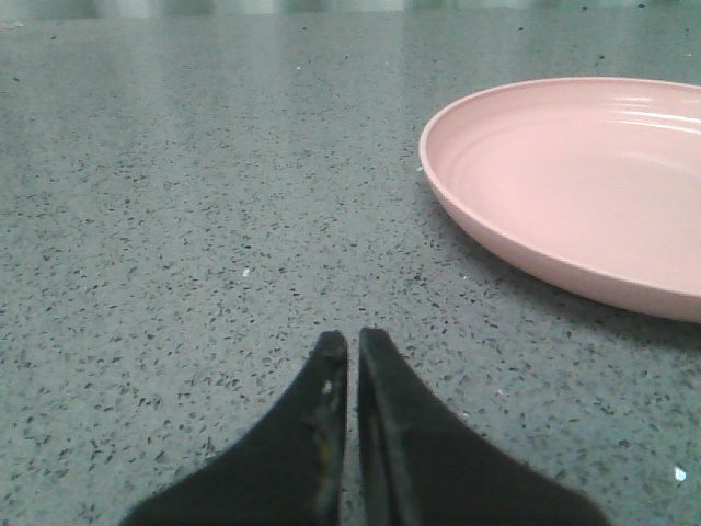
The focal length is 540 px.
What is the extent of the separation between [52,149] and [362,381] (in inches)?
11.56

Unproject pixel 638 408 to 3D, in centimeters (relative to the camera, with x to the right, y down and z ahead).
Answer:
(8.5, 5.0, 16.2)

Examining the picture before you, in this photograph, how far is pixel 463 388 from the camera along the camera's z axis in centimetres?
16.9

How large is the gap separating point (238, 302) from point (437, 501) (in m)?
0.158

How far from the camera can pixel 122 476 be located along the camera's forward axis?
0.146 metres

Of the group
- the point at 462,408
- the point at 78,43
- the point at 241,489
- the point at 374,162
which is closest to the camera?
the point at 241,489

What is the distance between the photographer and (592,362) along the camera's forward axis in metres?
0.178

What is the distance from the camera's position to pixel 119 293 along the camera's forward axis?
0.685 ft

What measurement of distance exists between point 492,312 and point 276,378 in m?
0.081

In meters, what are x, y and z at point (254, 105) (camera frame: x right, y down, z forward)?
(-0.067, -0.094, 0.376)

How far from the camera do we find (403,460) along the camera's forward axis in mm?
64

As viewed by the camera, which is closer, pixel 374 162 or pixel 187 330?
pixel 187 330

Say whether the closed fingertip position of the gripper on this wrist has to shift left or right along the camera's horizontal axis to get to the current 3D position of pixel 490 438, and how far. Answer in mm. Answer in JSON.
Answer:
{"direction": "right", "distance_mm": 40}

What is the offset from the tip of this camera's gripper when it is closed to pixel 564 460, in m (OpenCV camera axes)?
(0.058, 0.027, 0.032)

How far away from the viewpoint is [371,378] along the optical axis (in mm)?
90

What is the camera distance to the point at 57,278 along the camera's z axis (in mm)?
216

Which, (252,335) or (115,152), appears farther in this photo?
(115,152)

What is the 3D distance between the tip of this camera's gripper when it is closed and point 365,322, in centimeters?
7.7

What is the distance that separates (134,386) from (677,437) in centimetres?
16.1

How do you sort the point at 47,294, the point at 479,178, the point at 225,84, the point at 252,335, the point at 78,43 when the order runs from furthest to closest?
the point at 78,43 > the point at 225,84 > the point at 479,178 > the point at 47,294 > the point at 252,335

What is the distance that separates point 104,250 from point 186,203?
4.7 cm

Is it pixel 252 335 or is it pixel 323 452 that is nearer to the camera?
pixel 323 452

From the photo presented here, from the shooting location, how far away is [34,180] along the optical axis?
0.286 meters

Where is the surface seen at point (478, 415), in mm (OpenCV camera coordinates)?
(37, 52, 160)

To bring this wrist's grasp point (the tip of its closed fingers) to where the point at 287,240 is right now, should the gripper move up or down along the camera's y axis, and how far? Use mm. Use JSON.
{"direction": "up", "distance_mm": 33}

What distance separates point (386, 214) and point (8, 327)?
15.6cm

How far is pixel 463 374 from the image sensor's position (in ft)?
0.568
